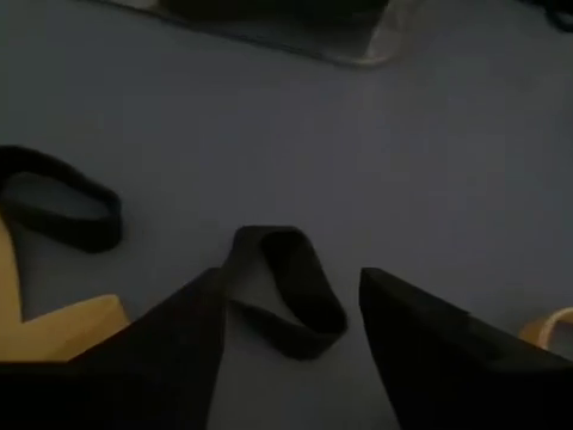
foreground pick, the point at (59, 43) vs the point at (536, 75)	point at (59, 43)
the point at (223, 250) ↔ the point at (326, 212) distance (centimetres)	4.8
distance the point at (536, 75) to the point at (291, 87) (centimetres)	16.9
the point at (223, 250) or the point at (291, 87) nearer camera	point at (223, 250)
viewer distance to the point at (425, 44) (centimetres)	25.5
